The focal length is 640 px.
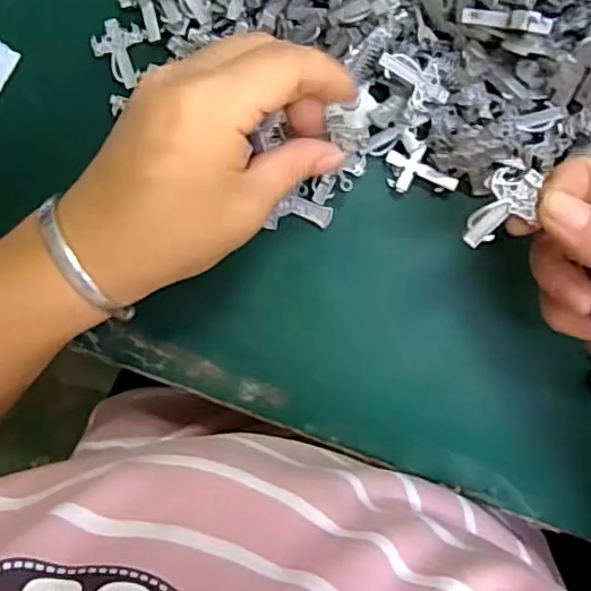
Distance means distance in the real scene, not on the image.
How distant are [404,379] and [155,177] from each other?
17.1 centimetres

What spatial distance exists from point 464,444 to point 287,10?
8.72 inches

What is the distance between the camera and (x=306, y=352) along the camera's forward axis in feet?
1.056

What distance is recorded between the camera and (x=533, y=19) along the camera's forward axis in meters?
0.252

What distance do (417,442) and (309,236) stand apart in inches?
4.37

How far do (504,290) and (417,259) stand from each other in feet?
0.143

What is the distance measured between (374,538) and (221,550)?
0.060 metres

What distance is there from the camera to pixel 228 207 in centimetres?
22.6

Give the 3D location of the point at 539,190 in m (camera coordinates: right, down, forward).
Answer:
(0.089, -0.040, 0.239)

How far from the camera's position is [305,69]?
0.220 metres

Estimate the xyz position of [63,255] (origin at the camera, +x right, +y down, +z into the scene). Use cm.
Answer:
(-8.3, -1.5, 22.1)

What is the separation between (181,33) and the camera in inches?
11.09

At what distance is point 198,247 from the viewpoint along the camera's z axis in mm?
230

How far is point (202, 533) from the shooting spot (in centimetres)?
19.8

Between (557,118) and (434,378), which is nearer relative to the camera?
(557,118)

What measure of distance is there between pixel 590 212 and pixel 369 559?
13.9cm

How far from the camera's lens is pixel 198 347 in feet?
1.046

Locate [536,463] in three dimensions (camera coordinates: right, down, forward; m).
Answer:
(0.113, 0.076, 0.330)

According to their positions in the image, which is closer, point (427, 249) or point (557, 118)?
point (557, 118)

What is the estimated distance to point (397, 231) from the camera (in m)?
0.316
